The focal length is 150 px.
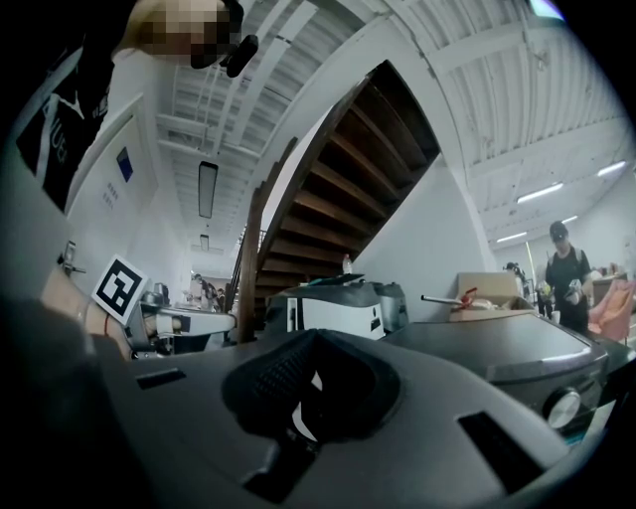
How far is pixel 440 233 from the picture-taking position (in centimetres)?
135.9

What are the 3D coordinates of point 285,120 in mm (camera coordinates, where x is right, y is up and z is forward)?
(-284, 1153, 1012)

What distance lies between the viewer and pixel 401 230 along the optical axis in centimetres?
167.9

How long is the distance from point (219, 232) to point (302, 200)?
3228mm

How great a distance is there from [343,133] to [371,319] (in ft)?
4.503

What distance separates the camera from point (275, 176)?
1427mm

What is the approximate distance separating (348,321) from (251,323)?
1.235 metres

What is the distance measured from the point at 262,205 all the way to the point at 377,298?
4.952 feet

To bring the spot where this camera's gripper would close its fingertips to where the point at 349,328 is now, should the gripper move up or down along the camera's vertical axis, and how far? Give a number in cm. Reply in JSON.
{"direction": "down", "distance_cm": 26.8}

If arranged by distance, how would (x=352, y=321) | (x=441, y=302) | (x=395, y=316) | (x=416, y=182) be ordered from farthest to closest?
(x=416, y=182) > (x=395, y=316) > (x=441, y=302) > (x=352, y=321)

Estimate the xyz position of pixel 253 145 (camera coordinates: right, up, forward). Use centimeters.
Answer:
(-74.8, 126.7, 142.1)

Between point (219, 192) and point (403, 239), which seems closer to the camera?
point (403, 239)

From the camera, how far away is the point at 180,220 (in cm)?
251.4

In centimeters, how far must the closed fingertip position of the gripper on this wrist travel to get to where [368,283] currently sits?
75.6

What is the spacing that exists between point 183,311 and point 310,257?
5.291 ft

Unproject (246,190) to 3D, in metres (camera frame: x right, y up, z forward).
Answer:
(-1.134, 1.029, 2.125)

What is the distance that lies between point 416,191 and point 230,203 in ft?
9.702

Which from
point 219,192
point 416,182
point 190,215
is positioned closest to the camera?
point 416,182

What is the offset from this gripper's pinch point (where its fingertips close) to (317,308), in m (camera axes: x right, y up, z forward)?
(0.000, -0.195, 0.571)

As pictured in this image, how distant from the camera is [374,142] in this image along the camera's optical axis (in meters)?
1.103

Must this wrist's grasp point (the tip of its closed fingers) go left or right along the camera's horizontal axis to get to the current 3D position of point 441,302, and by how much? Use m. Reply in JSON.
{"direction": "right", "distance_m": 0.829}

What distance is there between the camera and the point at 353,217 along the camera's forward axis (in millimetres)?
1672

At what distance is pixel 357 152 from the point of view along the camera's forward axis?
1.150 metres

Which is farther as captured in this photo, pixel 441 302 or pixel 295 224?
pixel 295 224

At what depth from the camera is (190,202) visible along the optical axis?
219.1 cm

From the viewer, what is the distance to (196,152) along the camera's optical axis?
1.106m

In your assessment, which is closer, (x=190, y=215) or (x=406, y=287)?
(x=406, y=287)
